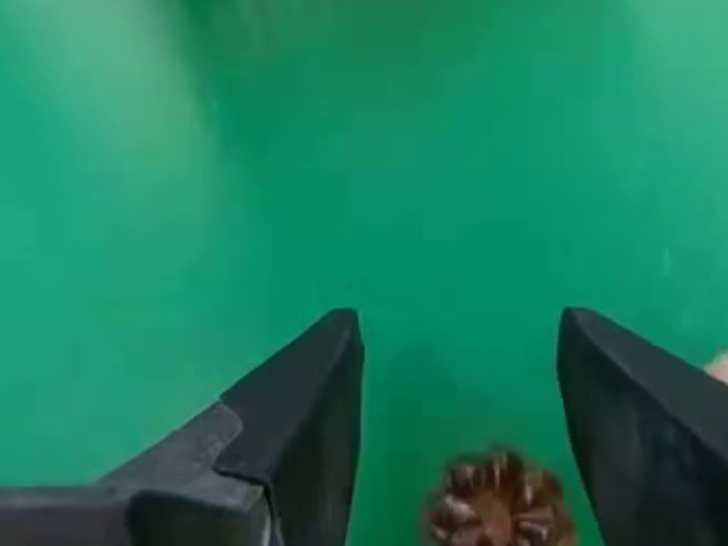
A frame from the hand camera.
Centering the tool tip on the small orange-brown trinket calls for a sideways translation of 6 millimetres to the right.
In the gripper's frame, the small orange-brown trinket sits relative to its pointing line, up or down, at 26 millimetres down.
